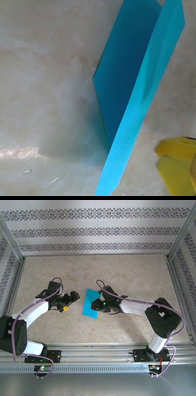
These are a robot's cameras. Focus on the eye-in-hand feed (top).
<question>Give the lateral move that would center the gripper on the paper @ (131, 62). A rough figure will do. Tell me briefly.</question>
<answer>Maybe 4 cm right.</answer>
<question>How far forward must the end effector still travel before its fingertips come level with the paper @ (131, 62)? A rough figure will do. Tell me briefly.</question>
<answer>Roughly 13 cm ahead of the tips.</answer>
